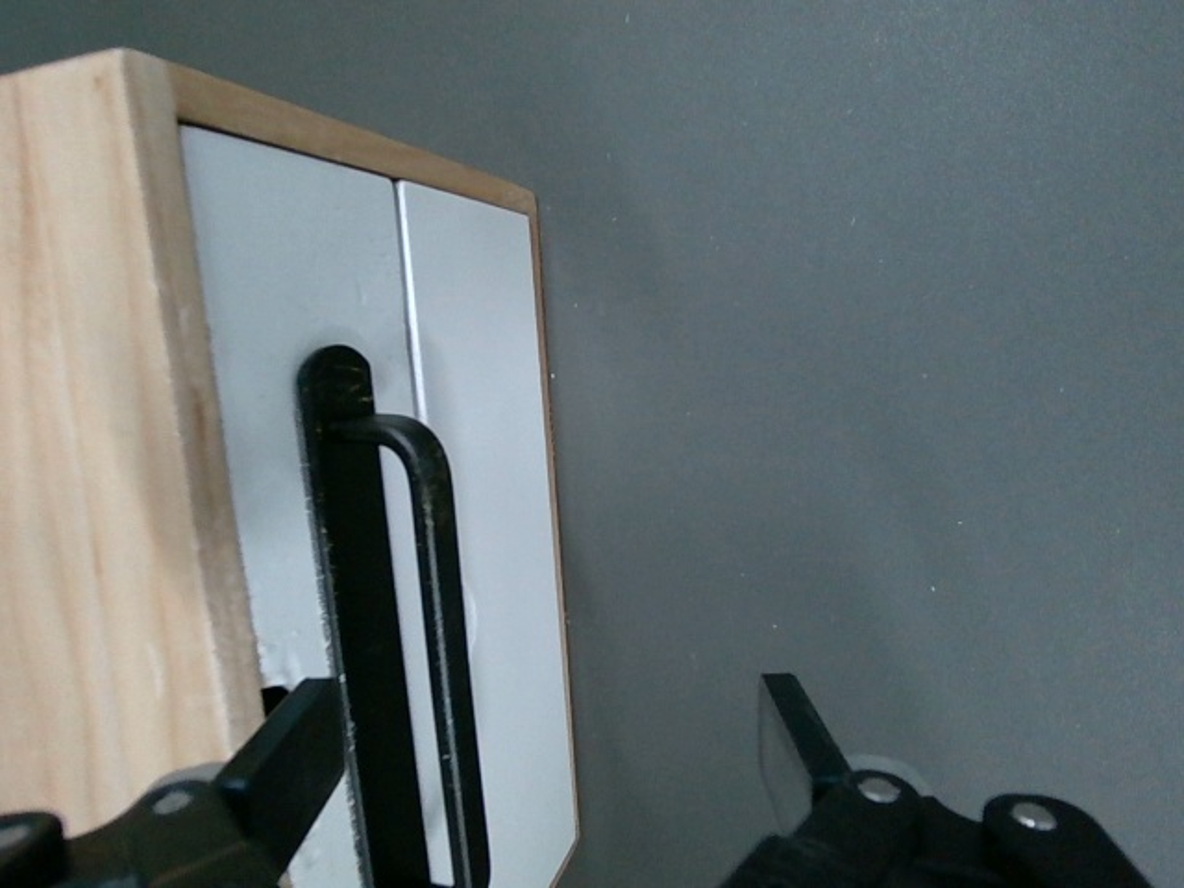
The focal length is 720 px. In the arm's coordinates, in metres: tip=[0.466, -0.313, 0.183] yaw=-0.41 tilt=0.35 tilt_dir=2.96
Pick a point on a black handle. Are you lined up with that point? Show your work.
Black handle: at (380, 628)
Where the gripper would land: (710, 517)
Offset right in the picture: about -0.073 m
Offset up in the picture: about 0.000 m
Picture right, in the arm's axes = (cos(yaw), sin(yaw)) = (cos(-0.41), sin(-0.41)) = (0.917, -0.399)
Picture up, in the arm's axes = (-sin(yaw), cos(yaw)) = (0.399, 0.917)
Move = offset right * picture right + offset up * picture up = -0.073 * (0.917, -0.399) + 0.000 * (0.399, 0.917) = (-0.067, 0.029) m
Target = tip + move = (0.466, -0.313) + (-0.067, 0.029) = (0.399, -0.284) m
Length of the move = sqrt((-0.067)^2 + 0.029^2) = 0.073 m
Lined up (within 0.02 m)? 0.073 >= 0.02, so no
